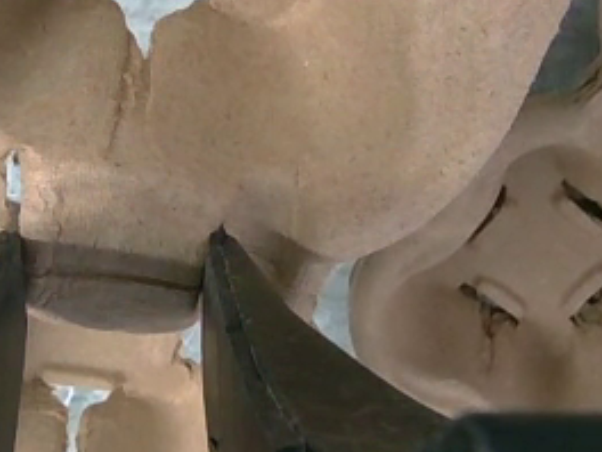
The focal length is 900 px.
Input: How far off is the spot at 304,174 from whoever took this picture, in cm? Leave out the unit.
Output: 14.2
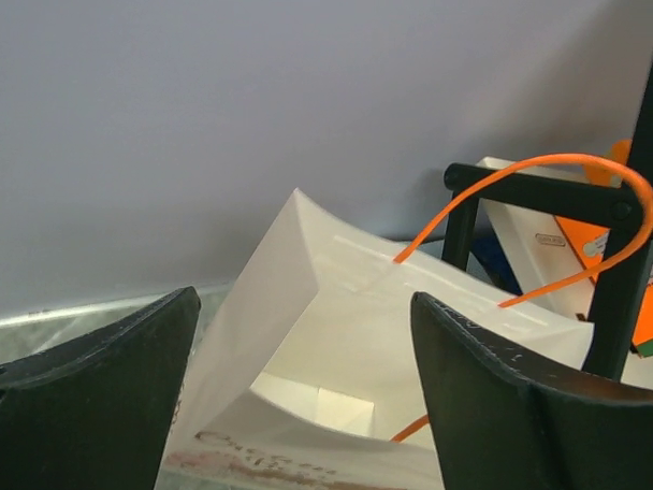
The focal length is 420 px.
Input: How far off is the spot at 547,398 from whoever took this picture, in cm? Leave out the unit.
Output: 6.2
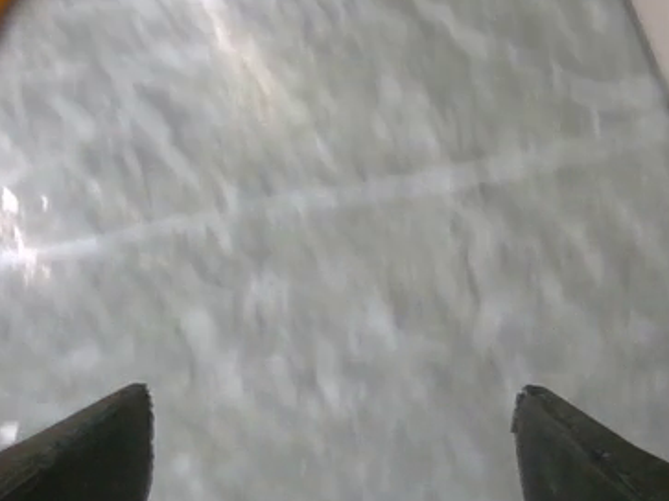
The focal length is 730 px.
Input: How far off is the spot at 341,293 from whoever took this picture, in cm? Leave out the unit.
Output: 34.4
